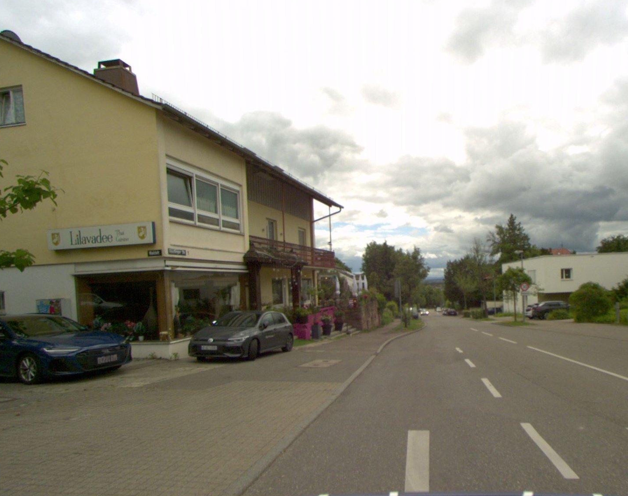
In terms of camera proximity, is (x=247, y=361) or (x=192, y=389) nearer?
(x=192, y=389)

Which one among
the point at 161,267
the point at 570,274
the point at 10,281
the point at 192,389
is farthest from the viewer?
the point at 570,274

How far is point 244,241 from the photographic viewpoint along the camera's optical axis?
53.3ft

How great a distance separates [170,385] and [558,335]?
1717 cm

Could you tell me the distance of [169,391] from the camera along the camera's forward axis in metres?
8.41

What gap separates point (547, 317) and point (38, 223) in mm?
33689

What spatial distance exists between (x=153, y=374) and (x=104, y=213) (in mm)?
5046

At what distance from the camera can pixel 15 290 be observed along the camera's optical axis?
14242mm

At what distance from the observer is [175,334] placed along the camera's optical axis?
1291 centimetres

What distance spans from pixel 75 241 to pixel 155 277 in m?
2.59

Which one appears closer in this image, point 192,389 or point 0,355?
point 192,389

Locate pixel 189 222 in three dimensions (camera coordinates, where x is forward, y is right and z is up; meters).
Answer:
(13.57, -3.65, 0.70)

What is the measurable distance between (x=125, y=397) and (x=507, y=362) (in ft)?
28.2

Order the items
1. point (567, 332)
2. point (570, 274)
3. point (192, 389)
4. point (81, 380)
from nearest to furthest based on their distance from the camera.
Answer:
point (192, 389)
point (81, 380)
point (567, 332)
point (570, 274)

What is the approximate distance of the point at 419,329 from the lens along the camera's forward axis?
1034 inches

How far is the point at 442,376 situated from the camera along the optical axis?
8.33 m

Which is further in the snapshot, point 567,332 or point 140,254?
point 567,332

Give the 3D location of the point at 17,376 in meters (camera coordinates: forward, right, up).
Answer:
(9.30, -5.86, -2.71)

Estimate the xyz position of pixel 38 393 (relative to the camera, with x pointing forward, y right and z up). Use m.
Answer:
(8.98, -5.34, -2.98)

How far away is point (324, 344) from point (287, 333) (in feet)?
15.4

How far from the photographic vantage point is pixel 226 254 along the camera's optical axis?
1499 centimetres

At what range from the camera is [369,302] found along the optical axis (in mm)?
30169

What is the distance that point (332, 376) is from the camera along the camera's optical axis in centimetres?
918
